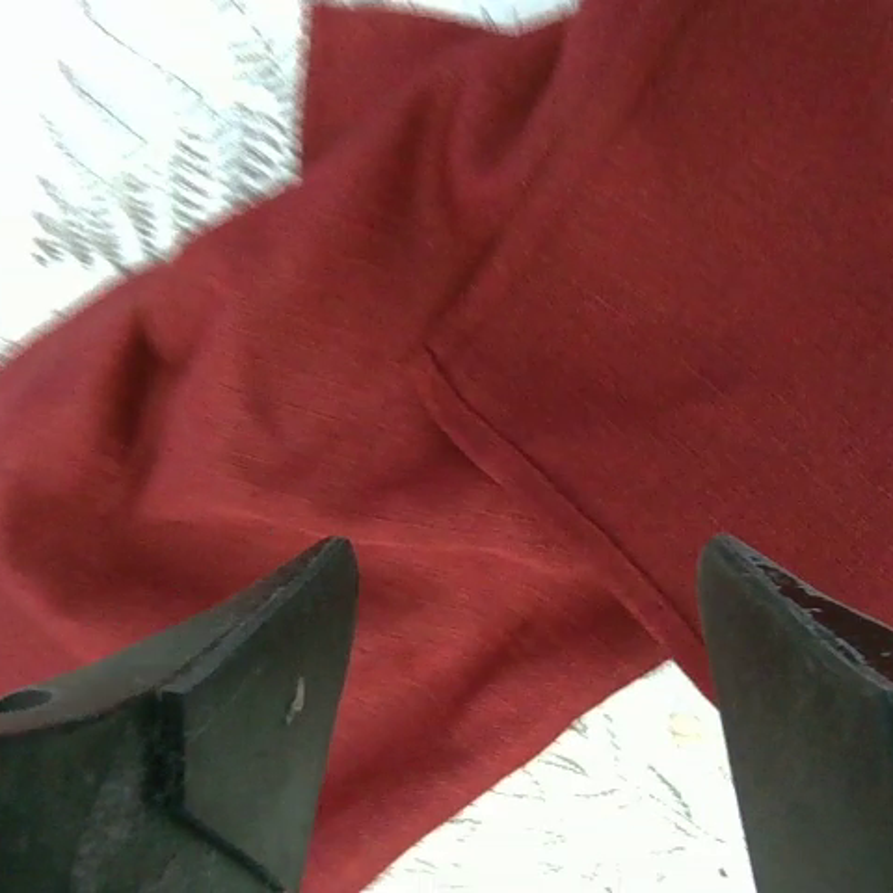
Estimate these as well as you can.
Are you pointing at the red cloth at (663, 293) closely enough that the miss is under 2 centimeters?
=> no
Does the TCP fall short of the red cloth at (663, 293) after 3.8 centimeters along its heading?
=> yes
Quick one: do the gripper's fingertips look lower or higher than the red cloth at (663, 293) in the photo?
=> lower
